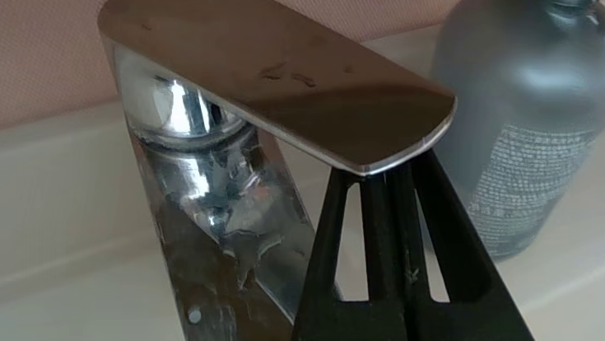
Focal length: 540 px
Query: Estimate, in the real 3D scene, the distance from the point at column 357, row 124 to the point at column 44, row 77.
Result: The point at column 357, row 124 and the point at column 44, row 77 sit about 19.7 cm from each other.
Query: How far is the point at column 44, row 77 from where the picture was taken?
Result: The picture puts the point at column 44, row 77 at a depth of 24.7 cm.
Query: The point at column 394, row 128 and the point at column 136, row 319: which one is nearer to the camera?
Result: Of the point at column 394, row 128 and the point at column 136, row 319, the camera is closer to the point at column 394, row 128.
